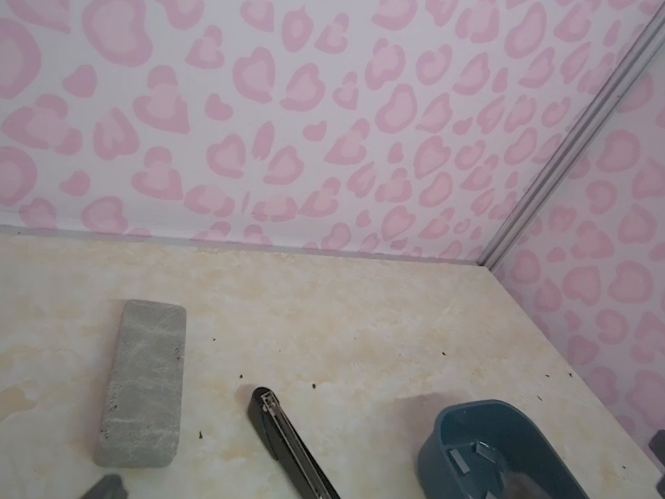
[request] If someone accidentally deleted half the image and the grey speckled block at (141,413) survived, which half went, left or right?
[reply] right
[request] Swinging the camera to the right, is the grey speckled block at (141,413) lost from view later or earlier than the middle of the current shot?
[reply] earlier
